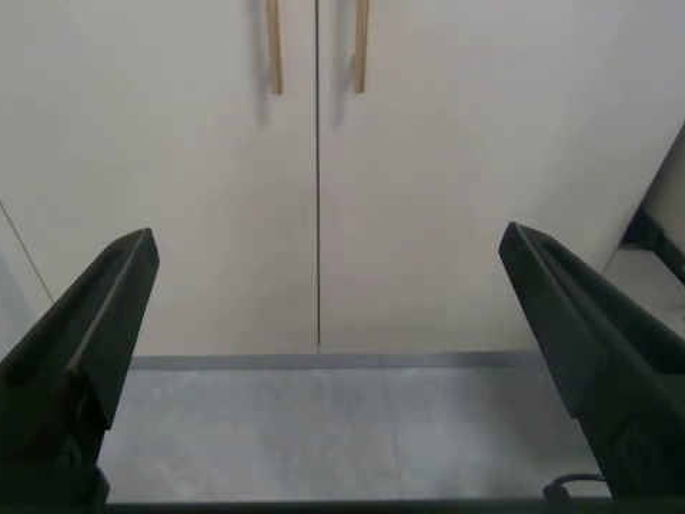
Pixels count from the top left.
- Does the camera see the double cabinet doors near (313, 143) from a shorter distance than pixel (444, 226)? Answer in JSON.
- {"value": true}
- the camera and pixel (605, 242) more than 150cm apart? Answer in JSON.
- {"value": false}
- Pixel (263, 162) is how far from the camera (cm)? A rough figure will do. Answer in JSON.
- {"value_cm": 53}
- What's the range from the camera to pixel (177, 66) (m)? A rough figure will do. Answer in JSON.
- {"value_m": 0.45}
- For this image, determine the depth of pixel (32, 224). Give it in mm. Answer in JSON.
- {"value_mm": 557}
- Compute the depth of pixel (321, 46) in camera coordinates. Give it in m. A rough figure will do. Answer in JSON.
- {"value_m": 0.45}
